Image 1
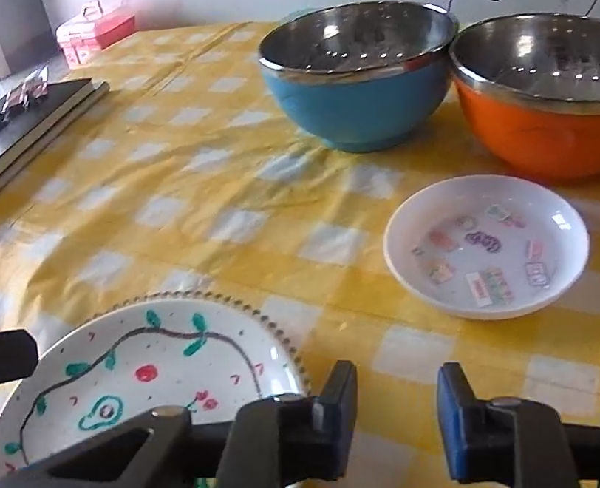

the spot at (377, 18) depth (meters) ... 0.352
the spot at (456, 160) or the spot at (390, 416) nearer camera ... spot at (390, 416)
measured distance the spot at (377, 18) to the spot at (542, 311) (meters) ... 0.231
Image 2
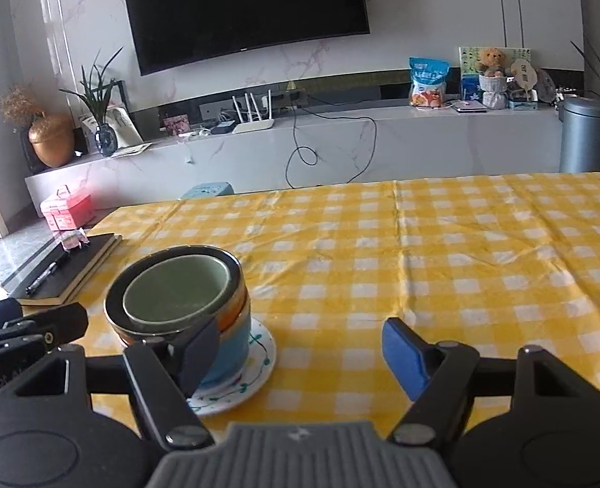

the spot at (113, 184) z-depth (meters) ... 1.935
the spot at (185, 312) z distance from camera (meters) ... 0.334
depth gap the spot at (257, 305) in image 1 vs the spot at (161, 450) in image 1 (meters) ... 0.183
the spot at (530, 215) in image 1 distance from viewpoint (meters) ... 0.261
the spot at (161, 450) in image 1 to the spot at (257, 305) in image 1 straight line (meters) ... 0.183
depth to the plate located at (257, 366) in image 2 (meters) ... 0.346
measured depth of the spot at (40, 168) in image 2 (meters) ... 2.036
